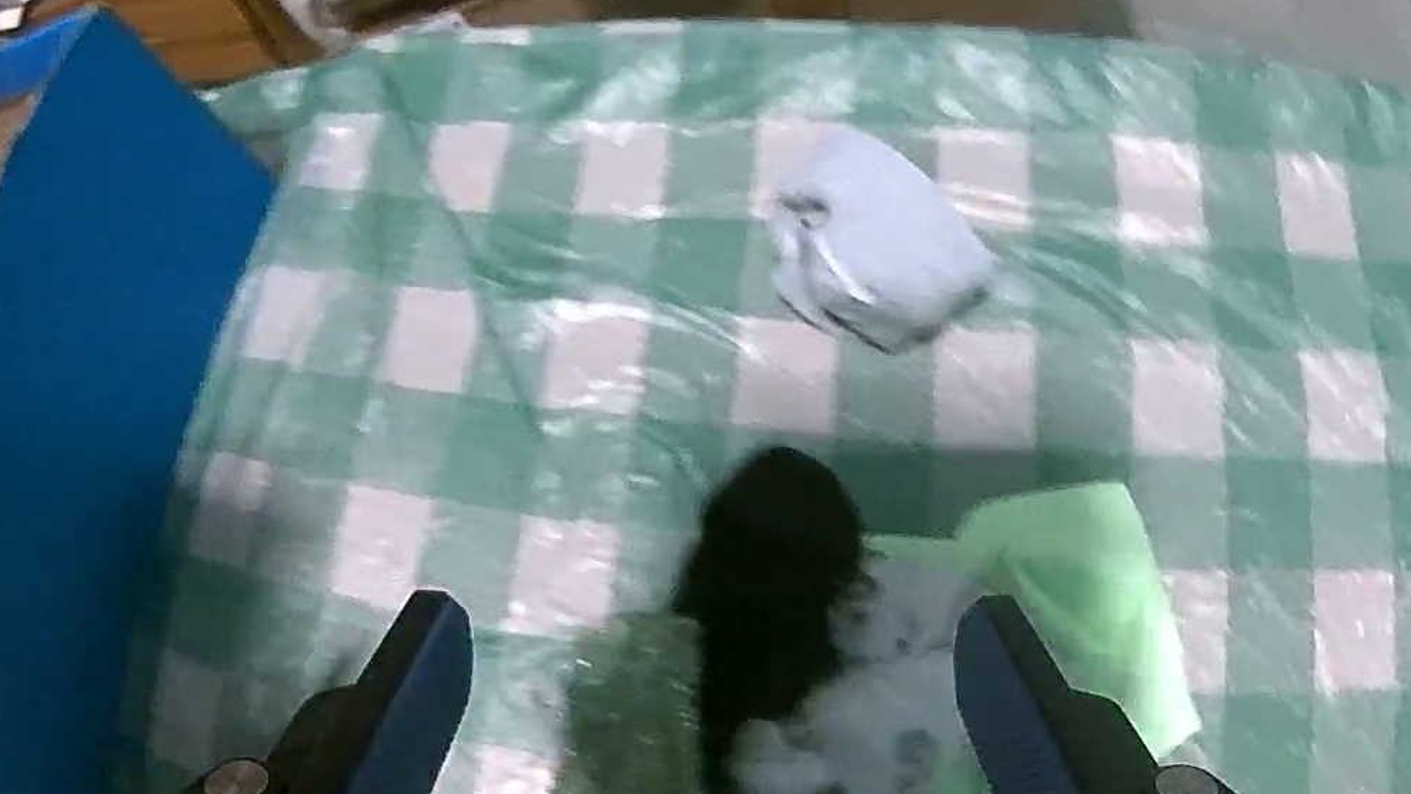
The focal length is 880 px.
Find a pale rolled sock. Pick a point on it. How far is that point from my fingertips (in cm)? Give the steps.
Where the fingertips would meet: pixel (718, 631), depth: about 12.9 cm
Pale rolled sock: pixel (878, 259), depth: about 22.0 cm
Ahead = object depth - fingertip depth = 22.0 - 12.9 = 9.1 cm
Right of the fingertips: about 4.1 cm
Down from the fingertips: about -7.0 cm
Straight-line distance = sqrt(ahead^2 + right^2 + down^2) = sqrt(9.1^2 + 4.1^2 + (-7.0)^2) = 12.2 cm
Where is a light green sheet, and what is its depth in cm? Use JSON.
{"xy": [1085, 580], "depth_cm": 21.6}
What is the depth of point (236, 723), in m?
0.23
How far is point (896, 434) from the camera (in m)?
0.25
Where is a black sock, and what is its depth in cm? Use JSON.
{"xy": [771, 566], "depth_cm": 18.8}
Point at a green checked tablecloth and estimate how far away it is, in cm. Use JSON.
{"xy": [1391, 352], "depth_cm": 22.2}
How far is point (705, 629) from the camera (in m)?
0.19
